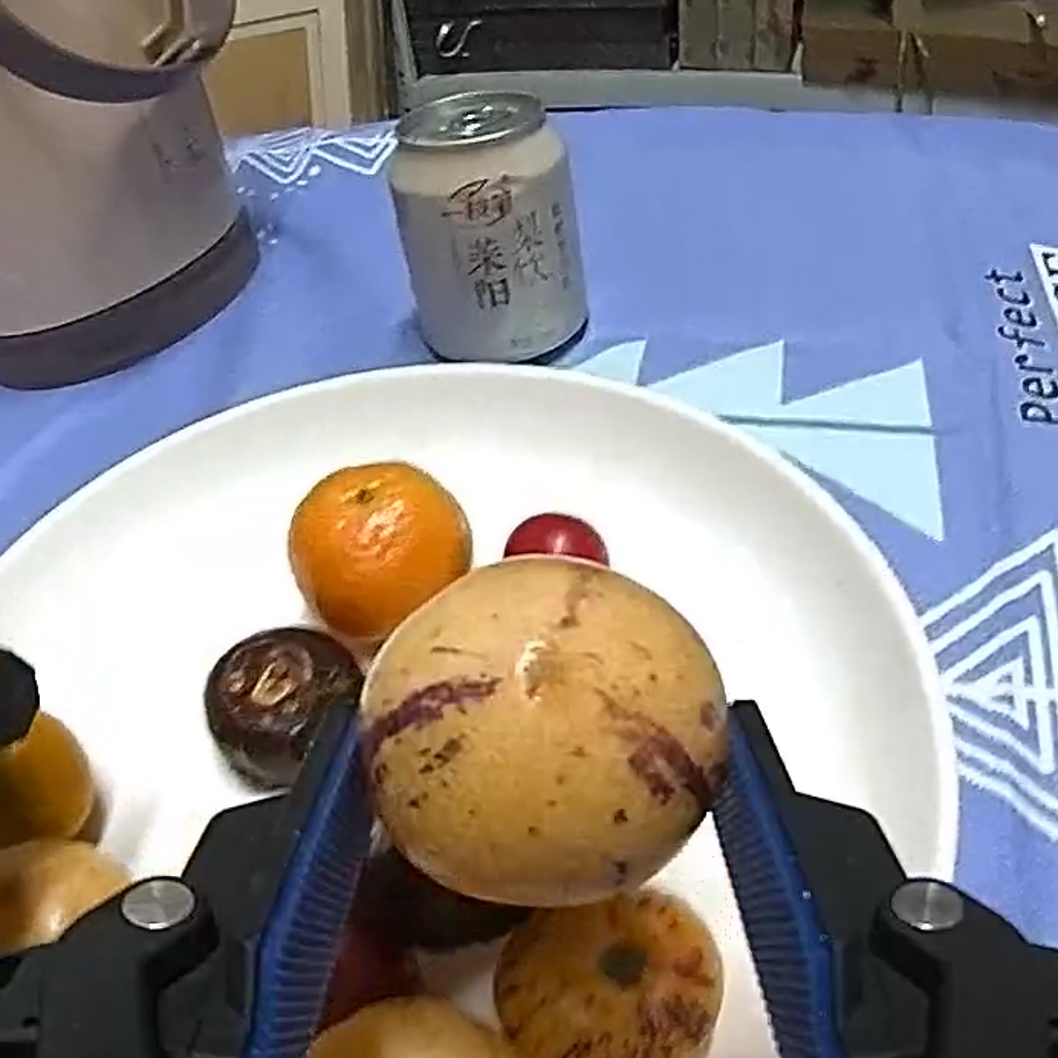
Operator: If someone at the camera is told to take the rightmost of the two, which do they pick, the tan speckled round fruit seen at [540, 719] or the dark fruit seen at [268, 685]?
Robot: The tan speckled round fruit.
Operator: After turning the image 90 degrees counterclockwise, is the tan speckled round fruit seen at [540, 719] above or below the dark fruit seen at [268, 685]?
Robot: Above.
